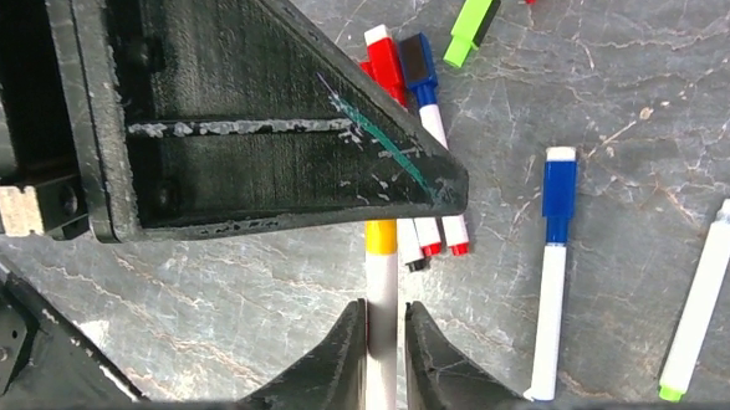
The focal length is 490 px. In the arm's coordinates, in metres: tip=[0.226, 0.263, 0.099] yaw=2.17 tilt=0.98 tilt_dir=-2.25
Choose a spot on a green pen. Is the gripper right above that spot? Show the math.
Green pen: pixel (481, 5)
Spot straight below the gripper: (459, 303)
Error right in the image ~ 0.015 m
Error up in the image ~ 0.132 m
Image right, in the arm's axes = (cos(yaw), sin(yaw)) = (cos(2.17), sin(2.17)) = (-0.564, 0.826)
Image up, in the arm's axes = (-sin(yaw), cos(yaw)) = (-0.826, -0.564)
Move = error right * image right + error up * image up = 0.015 * (-0.564, 0.826) + 0.132 * (-0.826, -0.564) = (-0.117, -0.062) m
Target = tip + move = (0.226, 0.263) + (-0.117, -0.062) = (0.109, 0.201) m
Length of the move = sqrt((-0.117)**2 + (-0.062)**2) = 0.132 m
Lined up (within 0.02 m)? 0.132 >= 0.02, so no
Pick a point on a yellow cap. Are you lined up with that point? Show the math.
Yellow cap: pixel (382, 230)
Spot straight below the gripper: (459, 303)
Error right in the image ~ 0.006 m (measured parallel to the ground, though from here the point appears left of the landing spot)
Error up in the image ~ 0.025 m
Image right, in the arm's axes = (cos(yaw), sin(yaw)) = (cos(2.17), sin(2.17)) = (-0.564, 0.826)
Image up, in the arm's axes = (-sin(yaw), cos(yaw)) = (-0.826, -0.564)
Move = error right * image right + error up * image up = 0.006 * (-0.564, 0.826) + 0.025 * (-0.826, -0.564) = (-0.024, -0.009) m
Target = tip + move = (0.226, 0.263) + (-0.024, -0.009) = (0.202, 0.254) m
Length of the move = sqrt((-0.024)**2 + (-0.009)**2) = 0.026 m
Lined up (within 0.02 m)? 0.026 >= 0.02, so no
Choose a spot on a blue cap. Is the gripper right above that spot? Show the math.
Blue cap: pixel (561, 158)
Spot straight below the gripper: (459, 303)
Error right in the image ~ 0.047 m
Error up in the image ~ 0.061 m
Image right, in the arm's axes = (cos(yaw), sin(yaw)) = (cos(2.17), sin(2.17)) = (-0.564, 0.826)
Image up, in the arm's axes = (-sin(yaw), cos(yaw)) = (-0.826, -0.564)
Move = error right * image right + error up * image up = 0.047 * (-0.564, 0.826) + 0.061 * (-0.826, -0.564) = (-0.077, 0.004) m
Target = tip + move = (0.226, 0.263) + (-0.077, 0.004) = (0.149, 0.267) m
Length of the move = sqrt((-0.077)**2 + 0.004**2) = 0.077 m
Lined up (within 0.02 m)? 0.077 >= 0.02, so no
